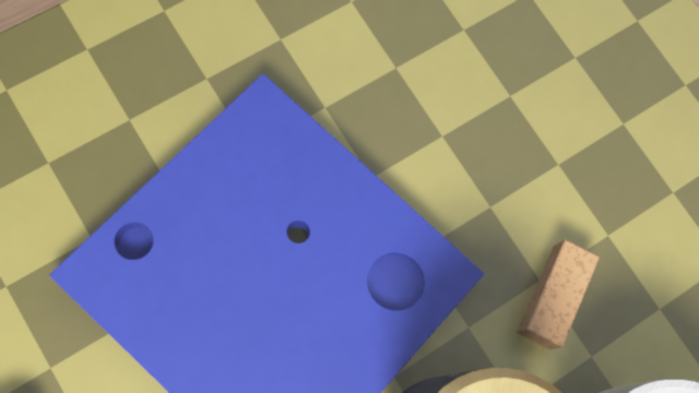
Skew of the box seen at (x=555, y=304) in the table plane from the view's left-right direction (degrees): 63
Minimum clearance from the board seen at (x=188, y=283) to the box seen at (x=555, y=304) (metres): 0.03
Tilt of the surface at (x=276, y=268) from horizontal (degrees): 0
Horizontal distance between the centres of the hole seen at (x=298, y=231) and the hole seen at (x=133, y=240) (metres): 0.08
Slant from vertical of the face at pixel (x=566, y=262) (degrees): 90
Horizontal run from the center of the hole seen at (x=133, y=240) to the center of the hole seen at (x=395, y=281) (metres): 0.13
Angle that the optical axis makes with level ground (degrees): 74
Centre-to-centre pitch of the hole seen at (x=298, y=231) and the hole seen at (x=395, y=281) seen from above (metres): 0.06
